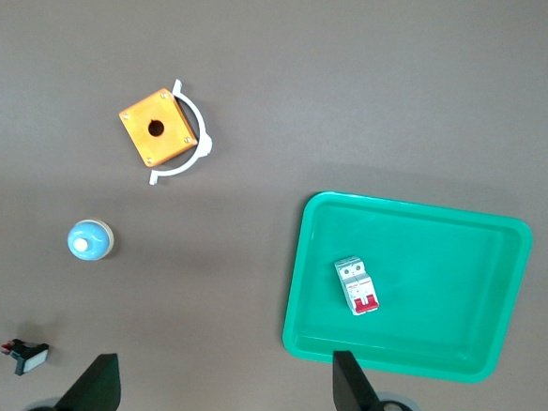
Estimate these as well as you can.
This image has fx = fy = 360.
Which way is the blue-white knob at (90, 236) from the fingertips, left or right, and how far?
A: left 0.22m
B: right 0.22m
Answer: A: left 0.22m
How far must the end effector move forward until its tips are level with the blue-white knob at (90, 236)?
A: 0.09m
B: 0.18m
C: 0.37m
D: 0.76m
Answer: C: 0.37m
